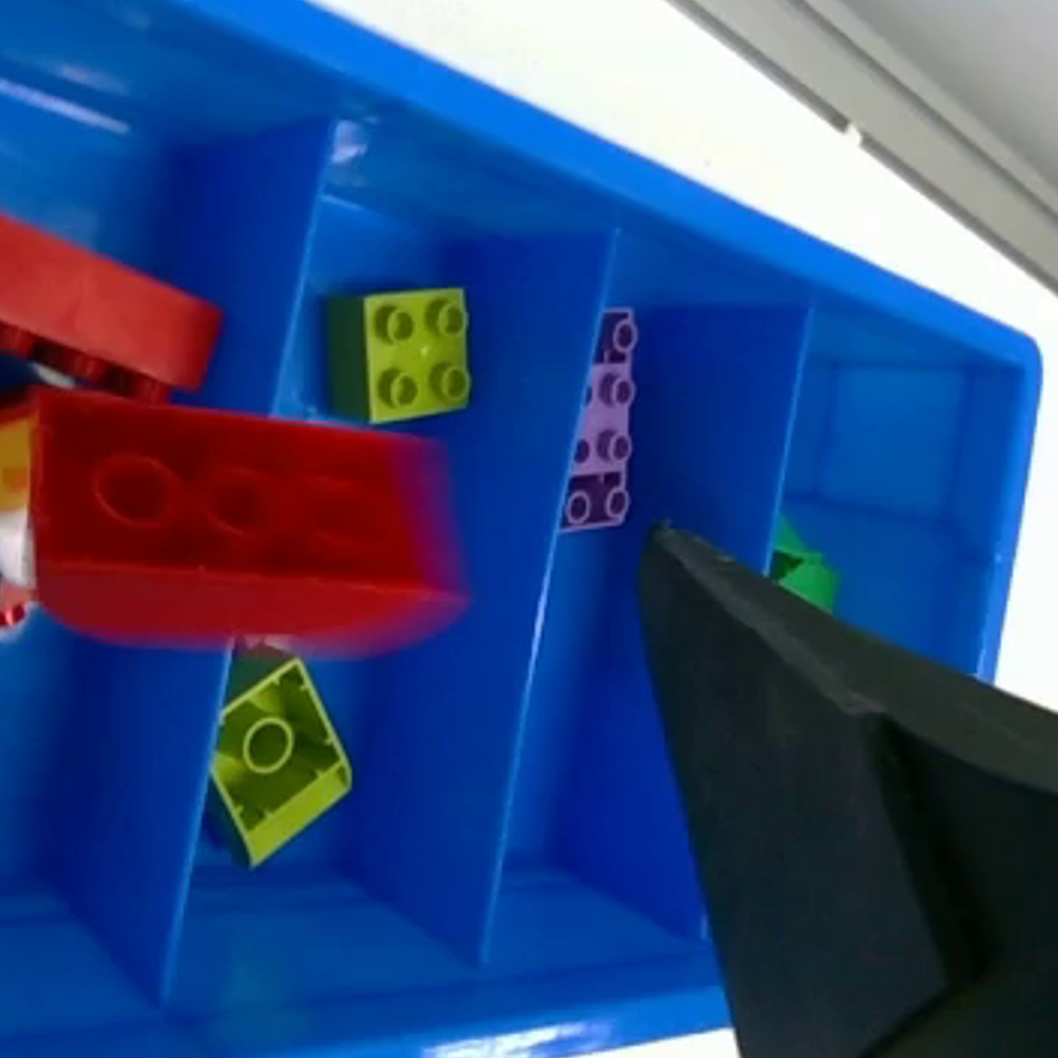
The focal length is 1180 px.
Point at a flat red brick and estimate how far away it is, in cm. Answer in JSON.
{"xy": [58, 305], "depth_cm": 23.1}
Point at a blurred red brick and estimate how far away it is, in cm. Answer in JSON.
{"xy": [247, 527], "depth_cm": 16.9}
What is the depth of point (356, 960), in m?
0.262
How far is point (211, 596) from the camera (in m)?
0.166
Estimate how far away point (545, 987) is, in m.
0.268
